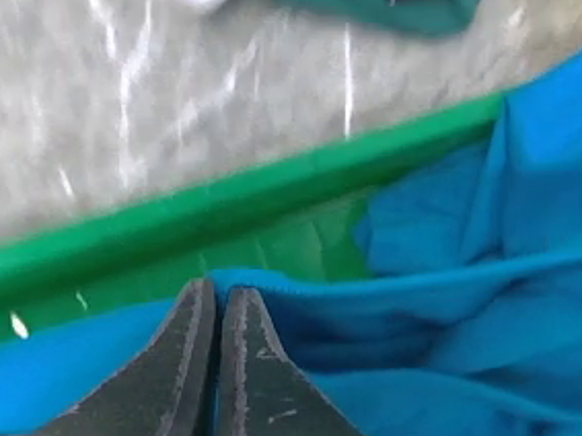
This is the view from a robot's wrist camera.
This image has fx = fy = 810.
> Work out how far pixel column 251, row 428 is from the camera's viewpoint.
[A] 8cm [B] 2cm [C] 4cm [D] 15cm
A
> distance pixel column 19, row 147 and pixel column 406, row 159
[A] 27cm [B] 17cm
B
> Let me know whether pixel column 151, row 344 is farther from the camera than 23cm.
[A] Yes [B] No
B
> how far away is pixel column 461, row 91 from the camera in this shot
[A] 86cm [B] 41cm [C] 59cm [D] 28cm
B
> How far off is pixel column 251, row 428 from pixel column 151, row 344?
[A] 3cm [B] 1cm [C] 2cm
A
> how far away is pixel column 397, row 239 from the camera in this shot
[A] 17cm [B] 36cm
B
